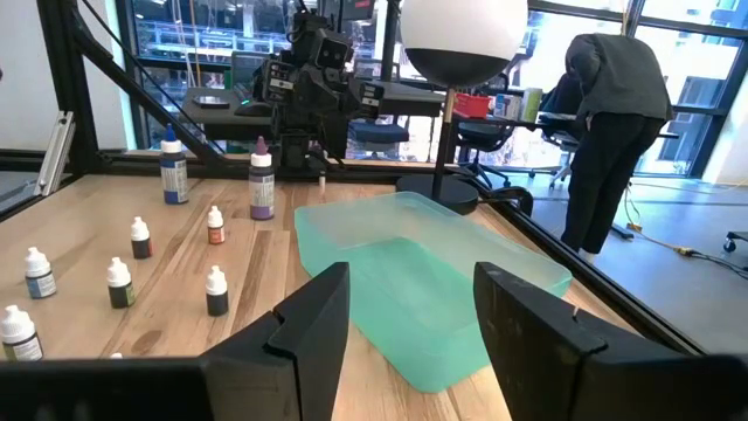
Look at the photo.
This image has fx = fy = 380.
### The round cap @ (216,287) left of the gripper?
yes

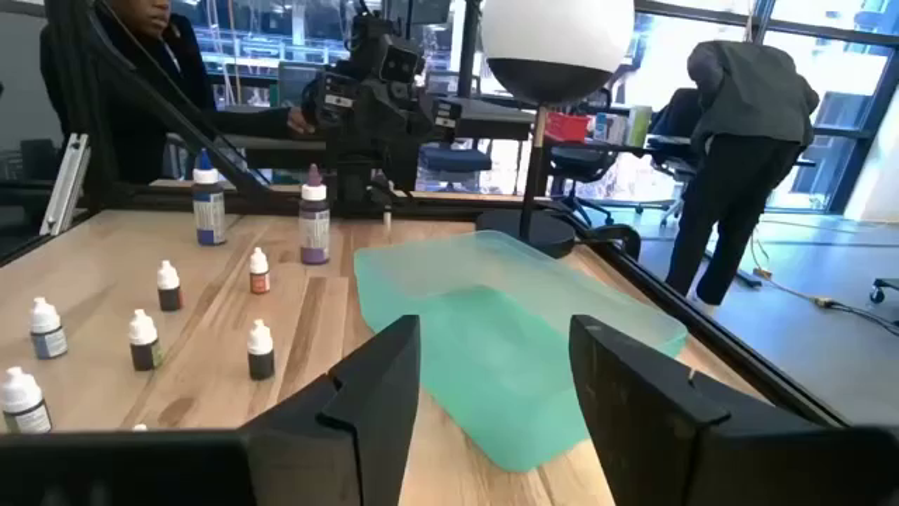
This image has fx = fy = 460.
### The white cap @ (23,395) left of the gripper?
yes

